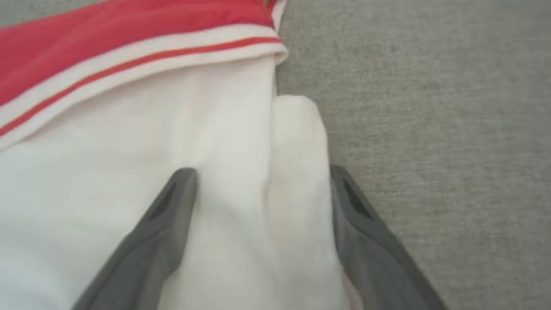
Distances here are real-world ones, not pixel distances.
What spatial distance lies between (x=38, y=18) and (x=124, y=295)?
160 millimetres

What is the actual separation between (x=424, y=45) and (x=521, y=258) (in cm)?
8.2

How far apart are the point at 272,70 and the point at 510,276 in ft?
0.327

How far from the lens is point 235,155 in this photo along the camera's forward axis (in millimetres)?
110

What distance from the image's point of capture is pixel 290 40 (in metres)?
0.135

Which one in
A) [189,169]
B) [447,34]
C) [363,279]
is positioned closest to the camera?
[363,279]

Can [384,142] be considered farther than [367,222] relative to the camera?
Yes

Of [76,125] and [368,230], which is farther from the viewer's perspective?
[76,125]

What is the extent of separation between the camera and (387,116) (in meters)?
0.114

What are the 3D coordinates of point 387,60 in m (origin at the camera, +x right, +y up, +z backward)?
(0.043, 0.036, -0.126)

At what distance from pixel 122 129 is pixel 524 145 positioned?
0.453 feet

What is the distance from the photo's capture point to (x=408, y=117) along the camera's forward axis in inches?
4.45

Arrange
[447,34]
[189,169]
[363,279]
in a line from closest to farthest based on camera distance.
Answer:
[363,279] < [189,169] < [447,34]

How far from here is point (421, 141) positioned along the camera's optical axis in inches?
4.27

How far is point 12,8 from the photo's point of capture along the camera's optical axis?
16.8 cm

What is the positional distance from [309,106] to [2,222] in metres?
0.113

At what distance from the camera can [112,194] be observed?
10.9 centimetres

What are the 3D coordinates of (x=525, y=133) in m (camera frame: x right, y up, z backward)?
(0.082, 0.007, -0.107)

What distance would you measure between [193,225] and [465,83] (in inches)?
4.22

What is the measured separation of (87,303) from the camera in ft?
0.205

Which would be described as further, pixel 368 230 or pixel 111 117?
pixel 111 117

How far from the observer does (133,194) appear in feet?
0.357

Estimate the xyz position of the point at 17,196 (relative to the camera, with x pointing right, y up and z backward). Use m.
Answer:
(-0.091, -0.014, -0.111)
